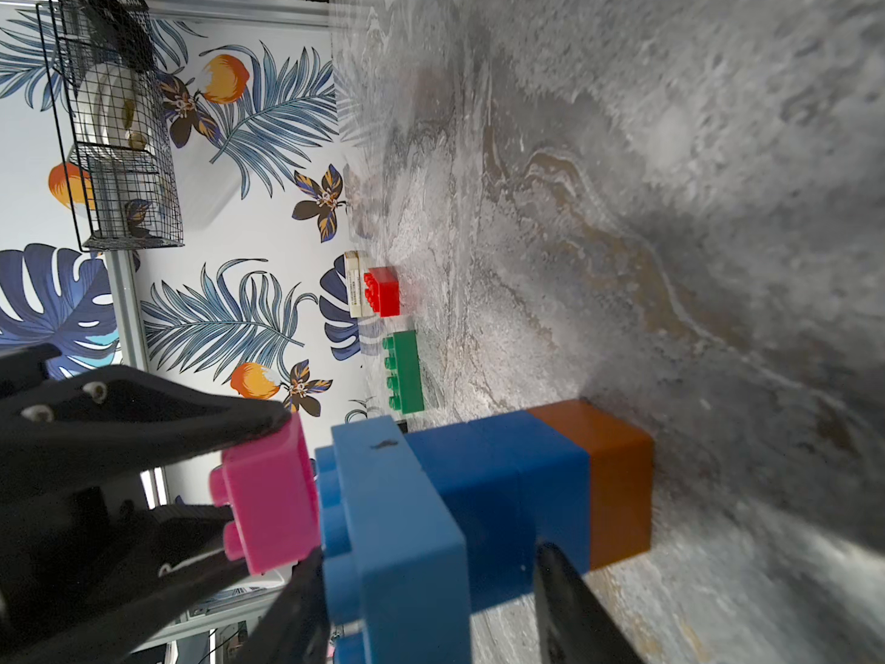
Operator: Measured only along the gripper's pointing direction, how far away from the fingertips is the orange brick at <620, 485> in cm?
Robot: 1
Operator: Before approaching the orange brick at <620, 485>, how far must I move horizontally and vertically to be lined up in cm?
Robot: right by 4, up by 1
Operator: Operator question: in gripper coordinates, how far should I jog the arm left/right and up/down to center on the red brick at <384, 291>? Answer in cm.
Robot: left by 5, down by 4
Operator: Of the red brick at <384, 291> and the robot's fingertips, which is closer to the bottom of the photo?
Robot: the robot's fingertips
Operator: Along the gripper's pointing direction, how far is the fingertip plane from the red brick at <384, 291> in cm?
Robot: 29
